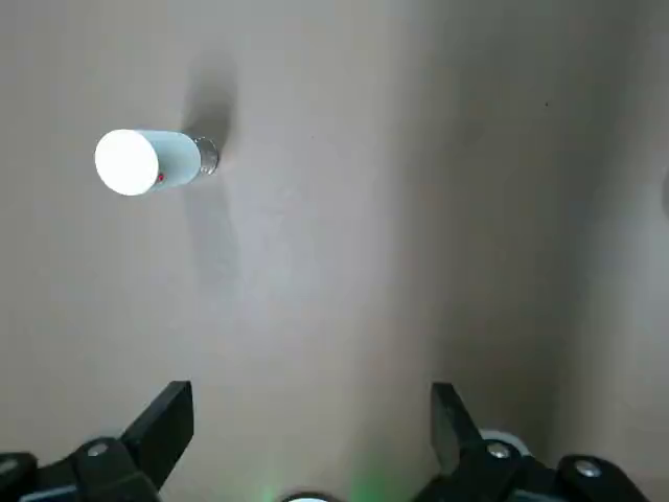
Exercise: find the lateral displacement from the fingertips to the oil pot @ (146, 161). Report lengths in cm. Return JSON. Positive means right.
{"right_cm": -16.9}
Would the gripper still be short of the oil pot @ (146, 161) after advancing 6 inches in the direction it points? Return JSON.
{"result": true}
